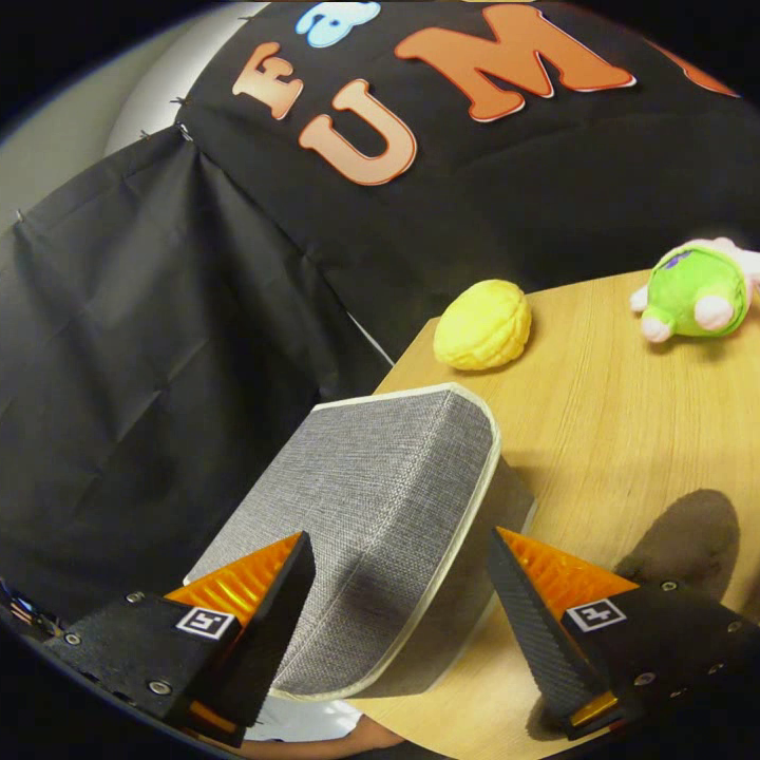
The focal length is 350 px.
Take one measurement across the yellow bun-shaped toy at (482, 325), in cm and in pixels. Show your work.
Actual span ≈ 13.9 cm
Endpoints: (437, 325), (530, 325)
Span in pixels = 530 − 437 = 93 px
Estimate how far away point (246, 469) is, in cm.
86.2
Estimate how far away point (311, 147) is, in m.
0.643
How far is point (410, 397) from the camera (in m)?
0.250
